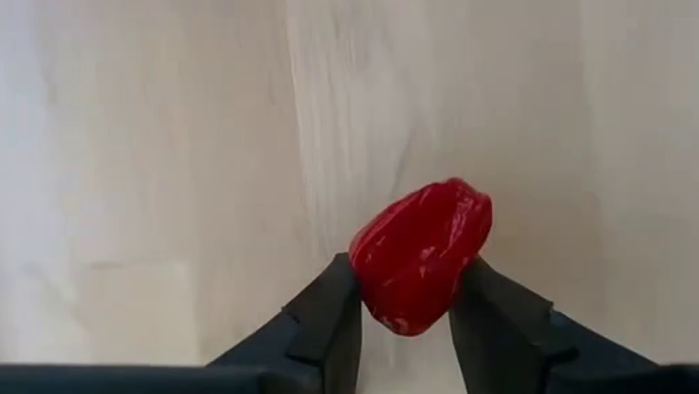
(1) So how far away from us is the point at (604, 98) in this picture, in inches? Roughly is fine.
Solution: ~5 in
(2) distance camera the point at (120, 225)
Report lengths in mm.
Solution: ~163 mm
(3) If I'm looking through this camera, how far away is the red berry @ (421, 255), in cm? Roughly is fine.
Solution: ~9 cm
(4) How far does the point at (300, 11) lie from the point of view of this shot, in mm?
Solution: ~146 mm
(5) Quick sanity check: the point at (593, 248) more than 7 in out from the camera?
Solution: nope
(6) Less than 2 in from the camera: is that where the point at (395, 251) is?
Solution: nope
